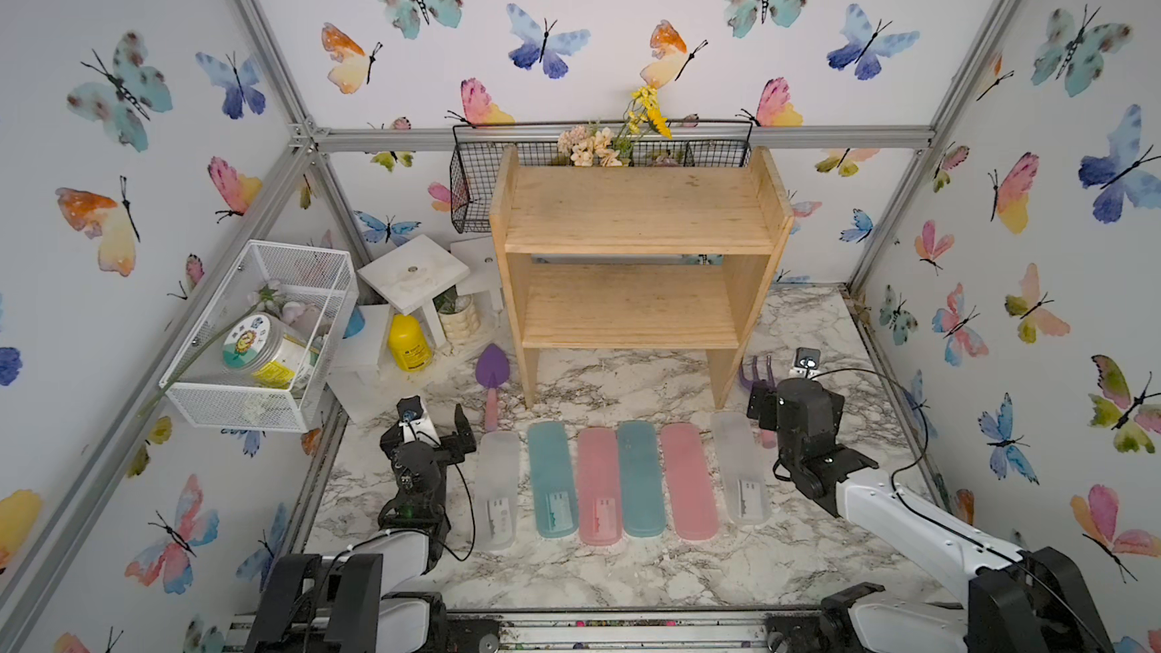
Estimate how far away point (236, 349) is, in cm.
64.7
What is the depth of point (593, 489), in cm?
90.3
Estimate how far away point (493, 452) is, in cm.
97.1
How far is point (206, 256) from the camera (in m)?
0.74
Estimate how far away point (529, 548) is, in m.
0.85
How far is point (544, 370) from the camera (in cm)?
108.7
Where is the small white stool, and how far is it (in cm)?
(411, 276), 94.2 cm
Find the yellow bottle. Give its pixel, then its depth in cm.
(408, 344), 99.4 cm
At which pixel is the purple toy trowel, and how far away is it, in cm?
(492, 365), 109.4 cm
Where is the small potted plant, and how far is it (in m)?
(458, 314), 1.065 m
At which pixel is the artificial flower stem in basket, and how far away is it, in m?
(286, 310), 0.766 m
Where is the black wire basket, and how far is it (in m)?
(471, 171), 0.987 m
